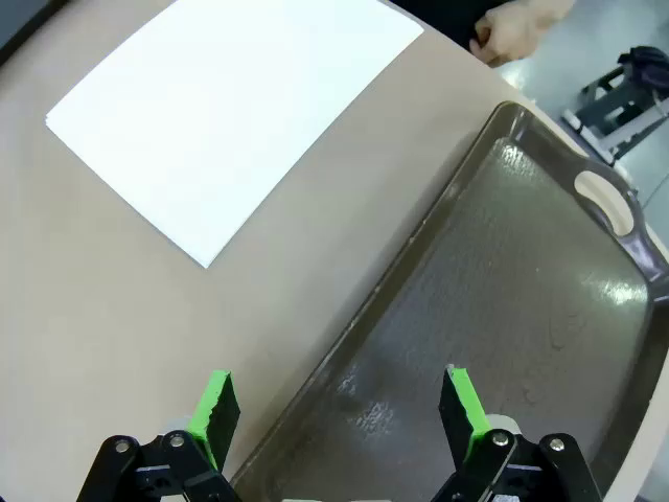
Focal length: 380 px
Q1. Distance of the surface at <464, 427> relative to the surface at <408, 351>, in centimeters?
A1. 14.4 cm.

Q2. distance from camera to the surface at <222, 384>, in centimeters?
A2. 12.1 cm.

Q3. Is the surface at <30, 213> located more distant from the camera compared to the surface at <464, 427>? Reply YES or NO.
A3. YES.

Q4. Please verify whether the lens is less than 60 cm from the surface at <310, 321>. Reply YES or NO.
A4. YES.

Q5. Judging from the image, how far is the surface at <522, 111> from the surface at <63, 368>, in centimeters?
A5. 41.4 cm.

Q6. Would you say the surface at <522, 111> or the surface at <63, 368> is farther from the camera?
A6. The surface at <522, 111>.

Q7. How far does the surface at <408, 351> lie from the point of view of this shot, in centimeters?
A7. 24.6 cm.

Q8. Quick check: how far is the surface at <30, 213> from the surface at <222, 384>, in centimeters?
A8. 24.6 cm.

